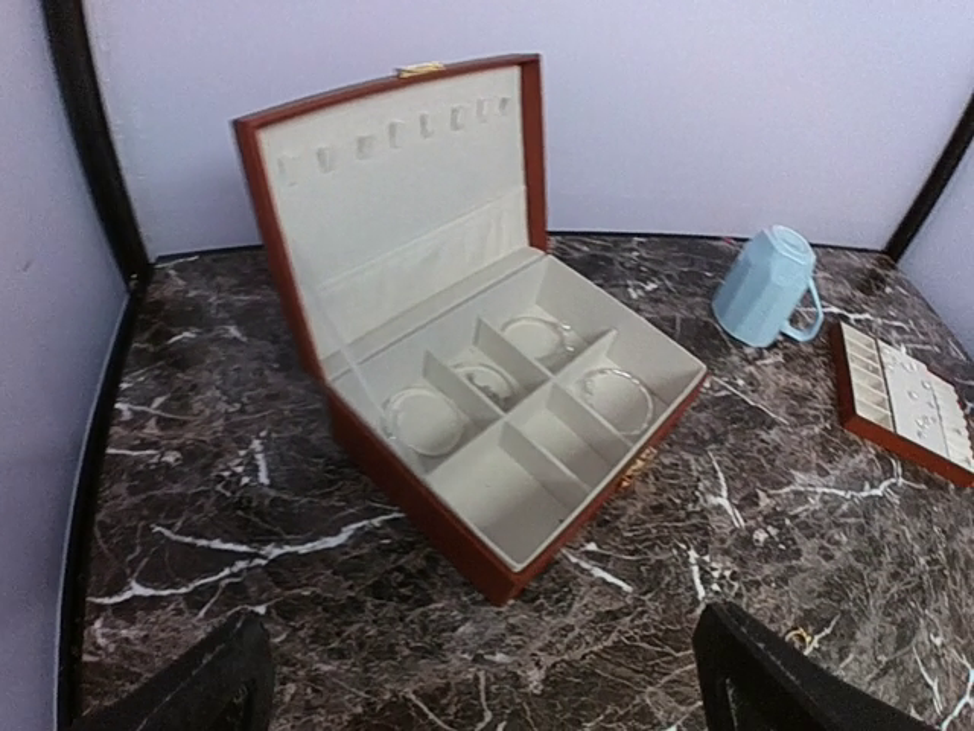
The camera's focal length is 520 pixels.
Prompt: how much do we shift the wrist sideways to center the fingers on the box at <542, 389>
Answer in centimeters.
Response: 5 centimeters to the right

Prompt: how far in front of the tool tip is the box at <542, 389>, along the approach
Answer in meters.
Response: roughly 0.27 meters

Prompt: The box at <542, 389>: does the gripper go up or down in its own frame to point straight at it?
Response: down

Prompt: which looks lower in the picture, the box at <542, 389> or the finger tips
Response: the finger tips

